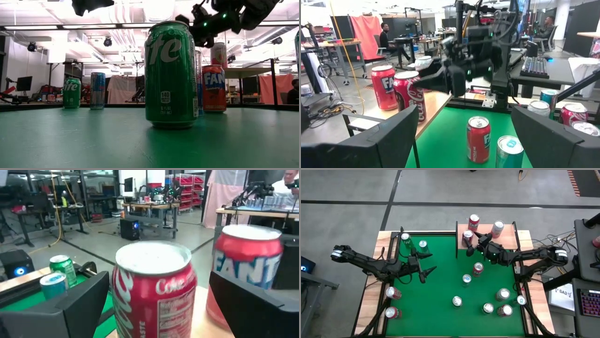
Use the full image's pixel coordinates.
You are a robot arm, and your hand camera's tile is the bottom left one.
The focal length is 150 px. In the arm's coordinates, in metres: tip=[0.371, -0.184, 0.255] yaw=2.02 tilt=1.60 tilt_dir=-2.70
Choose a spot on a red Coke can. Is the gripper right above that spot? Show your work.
Red Coke can: pixel (154, 292)
Where the gripper would land: (163, 278)
Gap right in the image ≈ -0.007 m
Gap up in the image ≈ -0.021 m
Image right, in the arm's axes = (cos(yaw), sin(yaw)) = (cos(2.02), sin(2.02)) = (-0.434, 0.901)
Image up, in the arm's axes = (-sin(yaw), cos(yaw)) = (-0.901, -0.434)
Move = gap right · image right + gap up · image up = -0.007 · (-0.434, 0.901) + (-0.021) · (-0.901, -0.434) = (0.022, 0.003) m
Target = tip + move = (0.371, -0.184) + (0.022, 0.003) = (0.393, -0.181) m
Length of the move = √(0.022² + 0.003²) = 0.022 m
Lined up (within 0.02 m)? 0.022 ≥ 0.02, so no
